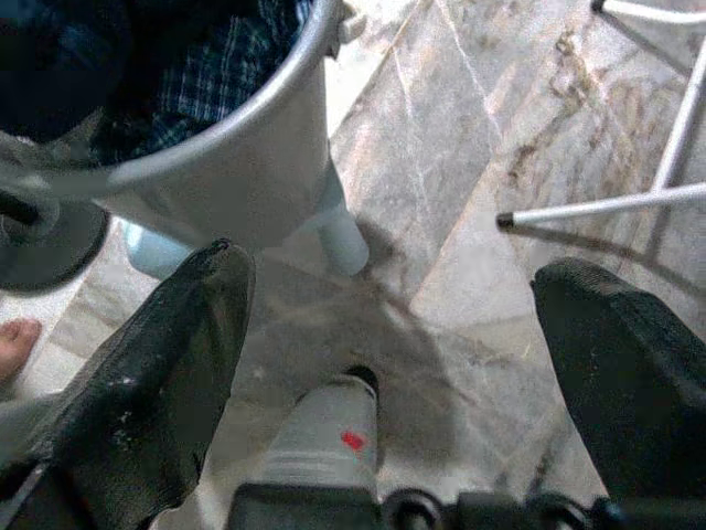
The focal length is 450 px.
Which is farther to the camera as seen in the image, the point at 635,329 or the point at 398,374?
the point at 398,374

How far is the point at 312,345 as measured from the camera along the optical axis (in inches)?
31.60

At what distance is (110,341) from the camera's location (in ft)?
0.213

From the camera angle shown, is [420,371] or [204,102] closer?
[204,102]

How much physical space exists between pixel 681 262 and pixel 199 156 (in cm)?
90.5

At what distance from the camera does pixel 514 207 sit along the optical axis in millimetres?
860

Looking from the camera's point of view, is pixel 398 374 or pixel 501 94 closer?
pixel 398 374

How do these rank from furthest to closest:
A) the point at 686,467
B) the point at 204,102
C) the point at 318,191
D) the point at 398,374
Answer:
the point at 398,374
the point at 318,191
the point at 204,102
the point at 686,467

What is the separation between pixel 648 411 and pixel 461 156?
2.853ft

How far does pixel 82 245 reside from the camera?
33.12 inches

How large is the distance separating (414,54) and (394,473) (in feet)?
2.720

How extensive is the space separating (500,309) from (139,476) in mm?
811

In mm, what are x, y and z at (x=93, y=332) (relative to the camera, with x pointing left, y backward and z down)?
(488, -819, 128)

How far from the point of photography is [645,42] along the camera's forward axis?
36.90 inches

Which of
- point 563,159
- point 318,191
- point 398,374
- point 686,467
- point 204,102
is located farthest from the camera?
point 563,159

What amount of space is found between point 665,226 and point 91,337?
1105 millimetres

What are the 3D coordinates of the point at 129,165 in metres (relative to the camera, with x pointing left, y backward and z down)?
(0.140, -0.272, -0.061)

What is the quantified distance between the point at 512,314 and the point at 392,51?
1.982 feet

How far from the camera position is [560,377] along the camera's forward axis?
3.65 inches

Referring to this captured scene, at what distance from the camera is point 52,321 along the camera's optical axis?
828mm

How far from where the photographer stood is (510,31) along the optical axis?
0.950 meters

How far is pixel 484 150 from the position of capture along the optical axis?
88.8 cm

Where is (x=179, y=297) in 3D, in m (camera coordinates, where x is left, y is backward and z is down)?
(0.028, -0.071, 0.005)
